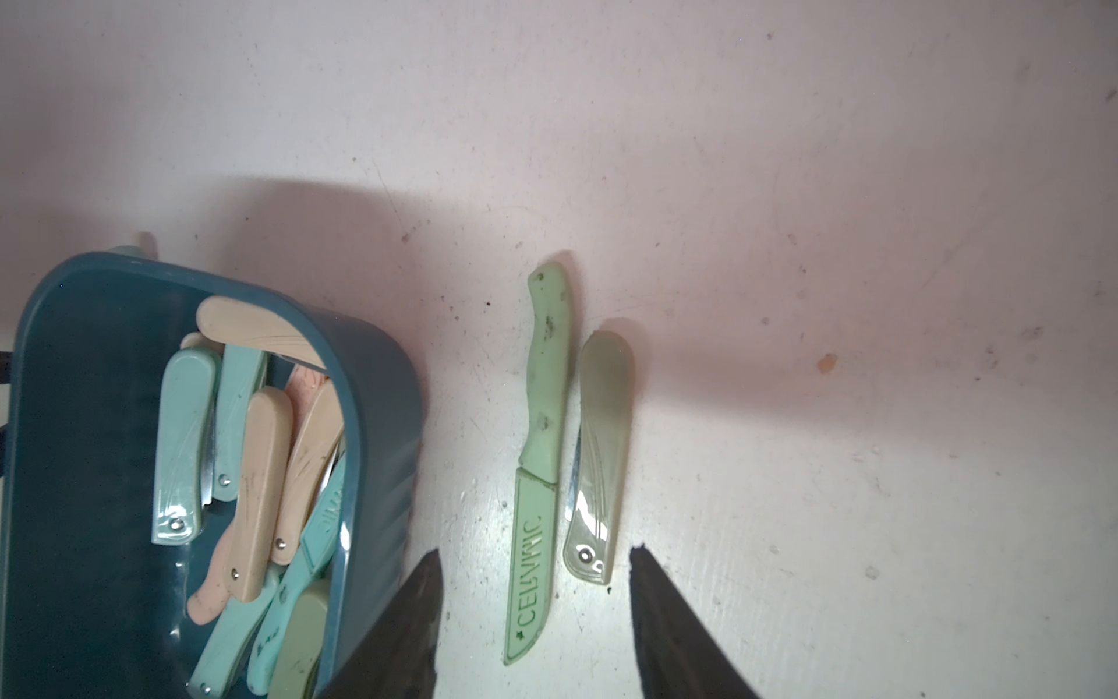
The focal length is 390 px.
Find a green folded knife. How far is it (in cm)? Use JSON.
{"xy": [598, 447], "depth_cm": 16.4}
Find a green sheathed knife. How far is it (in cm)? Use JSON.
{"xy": [548, 374], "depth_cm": 16.7}
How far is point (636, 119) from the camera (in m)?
0.168
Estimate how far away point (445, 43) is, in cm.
18.5
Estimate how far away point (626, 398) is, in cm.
16.4
